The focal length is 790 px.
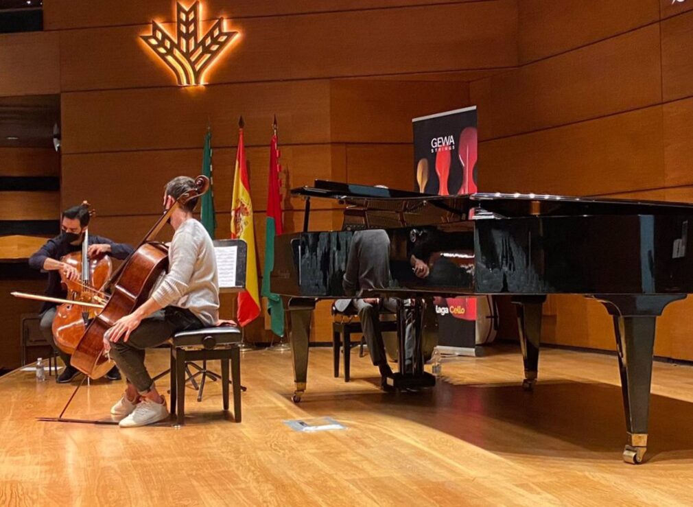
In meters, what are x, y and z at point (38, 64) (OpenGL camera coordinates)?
(-2.97, 1.82, -7.62)

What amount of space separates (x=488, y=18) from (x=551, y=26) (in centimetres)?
69

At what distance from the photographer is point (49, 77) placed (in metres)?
7.61

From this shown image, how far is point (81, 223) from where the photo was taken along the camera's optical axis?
5.12 metres

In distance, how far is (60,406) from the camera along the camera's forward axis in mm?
4438

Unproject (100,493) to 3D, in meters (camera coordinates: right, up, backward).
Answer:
(-0.82, -0.80, -2.63)

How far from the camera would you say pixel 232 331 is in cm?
372

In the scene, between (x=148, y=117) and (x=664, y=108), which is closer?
(x=664, y=108)

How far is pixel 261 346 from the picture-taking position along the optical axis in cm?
751

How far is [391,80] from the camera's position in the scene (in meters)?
7.47

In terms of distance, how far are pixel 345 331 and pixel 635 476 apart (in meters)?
2.42

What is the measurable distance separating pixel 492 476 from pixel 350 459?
0.58m

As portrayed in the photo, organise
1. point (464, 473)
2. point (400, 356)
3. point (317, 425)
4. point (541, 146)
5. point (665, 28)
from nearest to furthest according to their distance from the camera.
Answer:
point (464, 473), point (317, 425), point (400, 356), point (665, 28), point (541, 146)

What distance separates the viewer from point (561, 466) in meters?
2.86

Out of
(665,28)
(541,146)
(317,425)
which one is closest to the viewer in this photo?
(317,425)

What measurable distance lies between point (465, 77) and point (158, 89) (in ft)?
9.60

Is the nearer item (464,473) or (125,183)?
(464,473)

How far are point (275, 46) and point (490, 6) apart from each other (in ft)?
6.70

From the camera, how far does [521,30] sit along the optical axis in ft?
23.7

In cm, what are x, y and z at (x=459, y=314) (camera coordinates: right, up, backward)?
(93, -50, -652)

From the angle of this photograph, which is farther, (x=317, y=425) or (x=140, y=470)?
(x=317, y=425)

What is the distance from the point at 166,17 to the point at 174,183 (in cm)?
437

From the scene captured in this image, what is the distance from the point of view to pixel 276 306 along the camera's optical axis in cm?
708
